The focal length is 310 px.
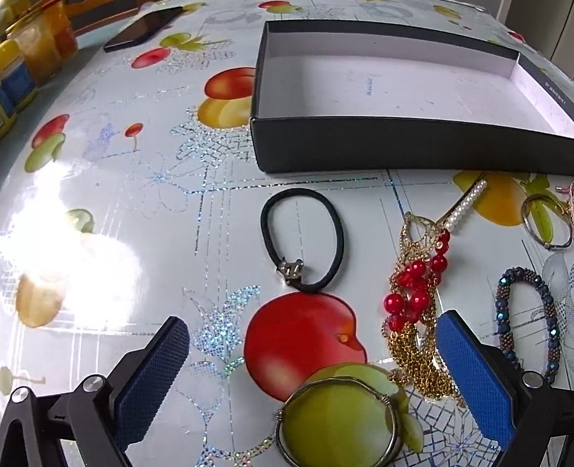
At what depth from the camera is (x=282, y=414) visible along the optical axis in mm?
110

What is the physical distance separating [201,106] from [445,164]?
19.1 cm

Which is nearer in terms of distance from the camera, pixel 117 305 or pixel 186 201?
pixel 117 305

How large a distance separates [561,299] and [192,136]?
0.894 feet

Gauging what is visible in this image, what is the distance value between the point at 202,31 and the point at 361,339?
413 mm

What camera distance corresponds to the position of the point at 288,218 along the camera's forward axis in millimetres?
165

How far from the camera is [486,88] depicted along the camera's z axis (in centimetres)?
24.1

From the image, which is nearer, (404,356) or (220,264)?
(404,356)

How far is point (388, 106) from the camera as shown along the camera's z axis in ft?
0.706

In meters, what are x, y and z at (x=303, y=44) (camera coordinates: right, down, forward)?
(0.012, -0.184, 0.257)

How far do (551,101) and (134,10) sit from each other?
76.9cm

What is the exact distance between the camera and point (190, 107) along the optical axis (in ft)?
0.756

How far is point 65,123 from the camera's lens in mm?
244

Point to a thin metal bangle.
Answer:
[340,429]

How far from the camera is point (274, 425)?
10.9cm

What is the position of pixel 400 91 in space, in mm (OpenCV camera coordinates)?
(95, -122, 227)

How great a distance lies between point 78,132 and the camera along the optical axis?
0.756 feet

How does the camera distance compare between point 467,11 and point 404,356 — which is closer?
point 404,356
